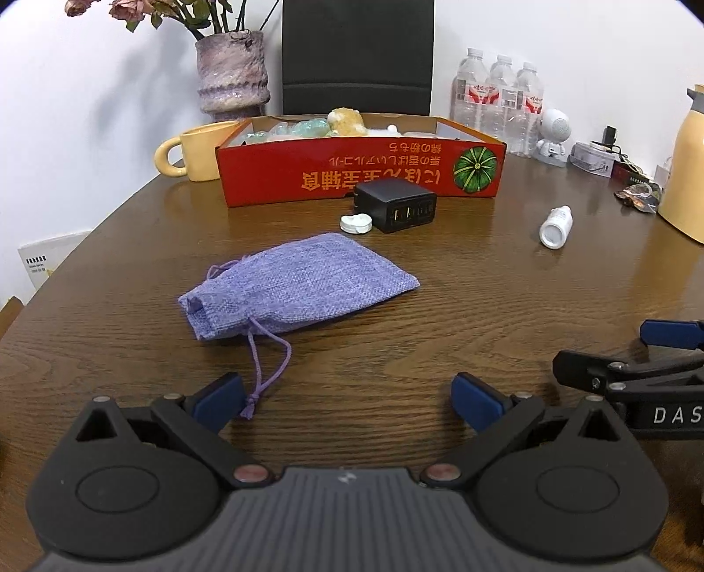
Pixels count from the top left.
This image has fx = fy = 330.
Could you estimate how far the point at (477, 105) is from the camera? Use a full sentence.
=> The distance between the lens and the point at (477, 105) is 542 millimeters.
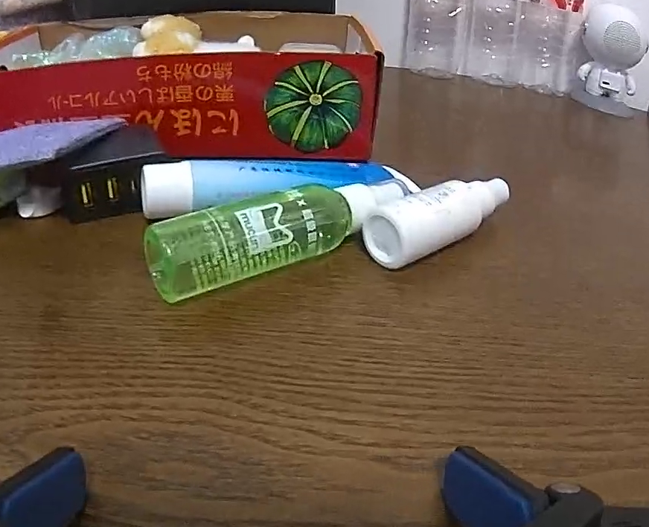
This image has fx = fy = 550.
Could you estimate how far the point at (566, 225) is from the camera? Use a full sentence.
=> The distance between the lens and the point at (566, 225) is 304 millimeters.
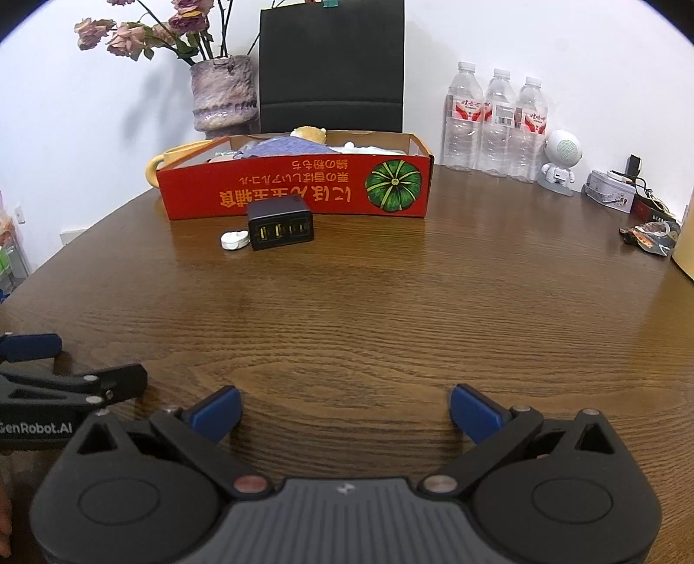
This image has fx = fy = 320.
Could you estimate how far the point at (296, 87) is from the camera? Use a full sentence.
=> The distance between the lens and the point at (296, 87) is 447 millimeters.
